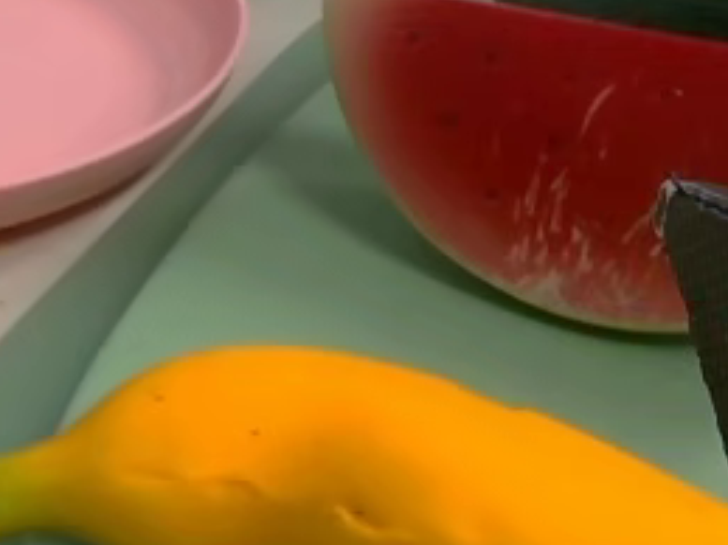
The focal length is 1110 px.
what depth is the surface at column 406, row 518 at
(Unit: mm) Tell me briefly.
From the lens, the surface at column 406, row 518 is about 112 mm away.
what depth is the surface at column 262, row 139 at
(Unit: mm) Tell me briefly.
From the lens, the surface at column 262, row 139 is about 257 mm away.
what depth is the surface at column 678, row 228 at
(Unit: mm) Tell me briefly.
From the lens, the surface at column 678, row 228 is about 104 mm away.
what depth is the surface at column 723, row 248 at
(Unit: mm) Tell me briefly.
From the lens, the surface at column 723, row 248 is about 96 mm away.
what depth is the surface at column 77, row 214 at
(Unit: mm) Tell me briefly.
From the lens, the surface at column 77, row 214 is about 227 mm away.
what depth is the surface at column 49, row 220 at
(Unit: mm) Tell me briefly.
From the lens, the surface at column 49, row 220 is about 224 mm away.
